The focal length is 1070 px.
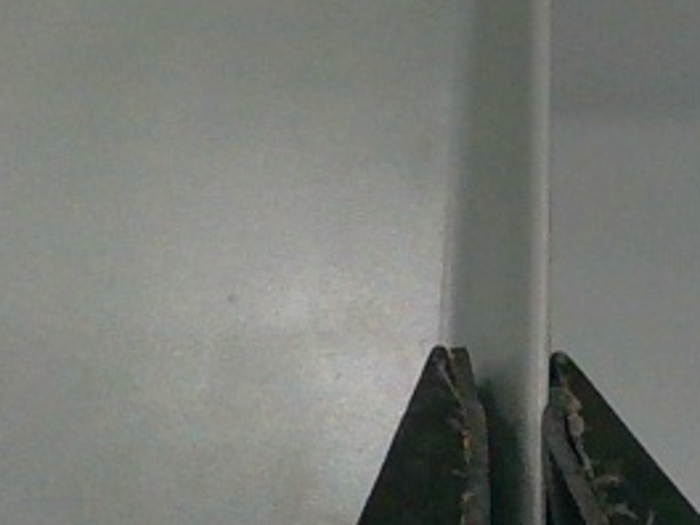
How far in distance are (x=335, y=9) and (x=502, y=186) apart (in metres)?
0.03

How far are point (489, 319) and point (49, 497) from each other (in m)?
0.05

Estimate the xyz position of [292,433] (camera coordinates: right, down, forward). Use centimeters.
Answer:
(-0.5, 1.6, 10.5)

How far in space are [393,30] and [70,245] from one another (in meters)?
0.04

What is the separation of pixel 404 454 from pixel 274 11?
0.06 metres

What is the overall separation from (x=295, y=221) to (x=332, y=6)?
0.093 feet

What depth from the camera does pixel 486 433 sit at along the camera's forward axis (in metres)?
0.09

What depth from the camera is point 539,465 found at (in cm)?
8.7

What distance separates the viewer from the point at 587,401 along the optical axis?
88 mm

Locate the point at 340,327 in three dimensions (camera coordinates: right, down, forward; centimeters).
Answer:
(-0.1, 0.6, 10.7)

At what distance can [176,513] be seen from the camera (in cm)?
10.5

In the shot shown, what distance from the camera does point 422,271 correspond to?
10.9cm

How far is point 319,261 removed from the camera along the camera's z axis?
110 mm

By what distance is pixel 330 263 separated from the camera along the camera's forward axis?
110 mm

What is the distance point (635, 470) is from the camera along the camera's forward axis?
8.1 cm

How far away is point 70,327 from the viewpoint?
4.44 inches

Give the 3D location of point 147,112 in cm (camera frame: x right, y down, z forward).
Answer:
(-2.3, -1.7, 12.1)

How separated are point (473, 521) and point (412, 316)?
0.108 ft
